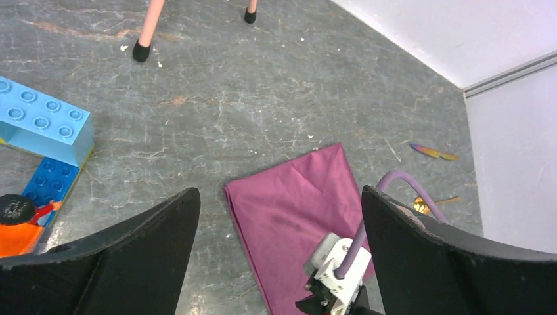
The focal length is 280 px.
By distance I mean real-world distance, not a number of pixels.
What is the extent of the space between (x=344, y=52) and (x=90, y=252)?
25.07 inches

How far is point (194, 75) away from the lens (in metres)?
0.419

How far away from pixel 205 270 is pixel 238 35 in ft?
1.216

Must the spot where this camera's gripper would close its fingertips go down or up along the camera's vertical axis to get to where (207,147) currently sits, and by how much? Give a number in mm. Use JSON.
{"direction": "up", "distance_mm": 34}

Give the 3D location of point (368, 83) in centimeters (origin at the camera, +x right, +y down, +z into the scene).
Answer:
(19.3, -16.9, 64.1)

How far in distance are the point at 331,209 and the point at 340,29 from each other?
0.405 m

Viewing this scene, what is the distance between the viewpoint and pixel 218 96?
1.418 ft

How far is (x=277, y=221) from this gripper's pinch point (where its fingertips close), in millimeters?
294

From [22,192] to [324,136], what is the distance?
0.425 m

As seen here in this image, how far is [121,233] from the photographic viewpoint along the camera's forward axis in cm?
8.7

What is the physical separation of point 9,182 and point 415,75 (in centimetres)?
83.5

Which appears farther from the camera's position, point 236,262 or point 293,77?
point 293,77

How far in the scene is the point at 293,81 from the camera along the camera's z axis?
0.522 metres

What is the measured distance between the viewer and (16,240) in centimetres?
24.9

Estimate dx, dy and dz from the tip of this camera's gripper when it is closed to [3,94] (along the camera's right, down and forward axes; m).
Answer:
(-0.203, -0.066, 0.057)

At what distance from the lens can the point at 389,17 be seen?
70.0cm

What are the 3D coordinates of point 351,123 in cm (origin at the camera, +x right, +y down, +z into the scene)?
(14.1, -7.1, 58.0)

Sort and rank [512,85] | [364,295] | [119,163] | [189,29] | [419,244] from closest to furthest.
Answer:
[419,244] → [364,295] → [119,163] → [189,29] → [512,85]

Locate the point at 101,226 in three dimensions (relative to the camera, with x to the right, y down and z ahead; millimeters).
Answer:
(-204, 76, 316)

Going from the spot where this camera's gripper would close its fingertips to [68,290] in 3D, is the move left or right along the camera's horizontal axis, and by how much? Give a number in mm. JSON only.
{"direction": "left", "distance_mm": 42}

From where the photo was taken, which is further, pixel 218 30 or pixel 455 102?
pixel 455 102

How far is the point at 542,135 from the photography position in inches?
28.98

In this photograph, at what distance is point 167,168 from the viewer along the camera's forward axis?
369mm

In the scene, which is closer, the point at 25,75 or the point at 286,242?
the point at 25,75

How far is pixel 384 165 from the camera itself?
60.6 centimetres

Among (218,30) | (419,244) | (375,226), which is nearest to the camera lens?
(419,244)

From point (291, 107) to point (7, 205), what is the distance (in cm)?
38.8
